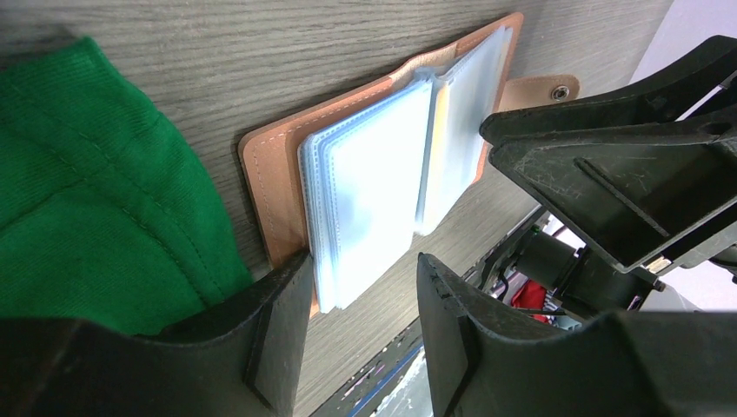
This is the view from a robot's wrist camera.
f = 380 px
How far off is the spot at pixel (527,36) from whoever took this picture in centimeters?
21.1
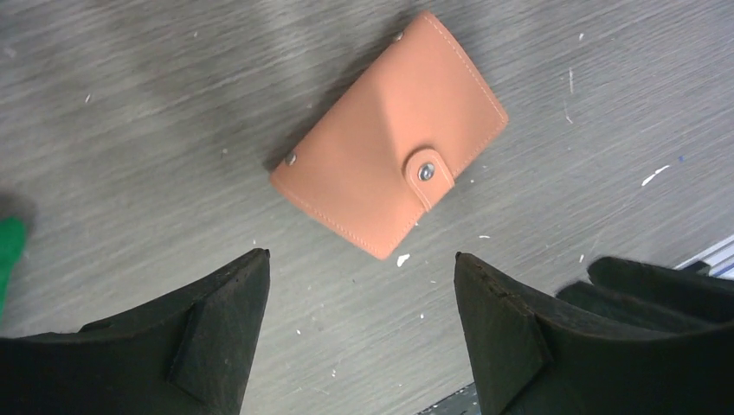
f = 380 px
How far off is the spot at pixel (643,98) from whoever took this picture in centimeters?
26.0
